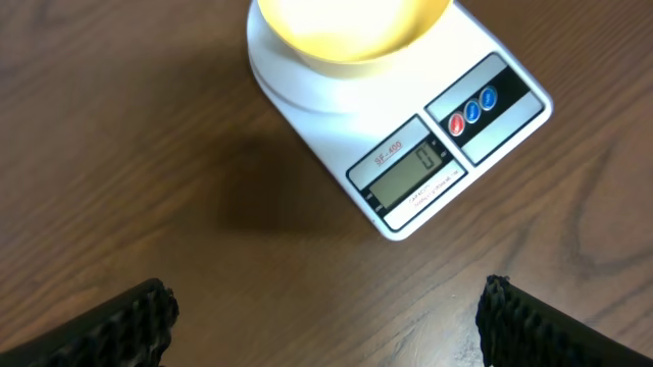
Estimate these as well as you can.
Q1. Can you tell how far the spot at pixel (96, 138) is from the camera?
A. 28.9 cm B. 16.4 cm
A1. A

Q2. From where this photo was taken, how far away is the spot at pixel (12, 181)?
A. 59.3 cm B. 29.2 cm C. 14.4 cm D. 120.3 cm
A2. B

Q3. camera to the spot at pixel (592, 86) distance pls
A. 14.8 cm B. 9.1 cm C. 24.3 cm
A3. C

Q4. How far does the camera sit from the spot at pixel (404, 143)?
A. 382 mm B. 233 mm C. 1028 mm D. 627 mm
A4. B

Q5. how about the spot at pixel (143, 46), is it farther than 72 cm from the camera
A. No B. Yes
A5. A

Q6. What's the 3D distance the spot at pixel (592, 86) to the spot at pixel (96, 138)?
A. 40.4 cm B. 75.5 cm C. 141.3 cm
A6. A

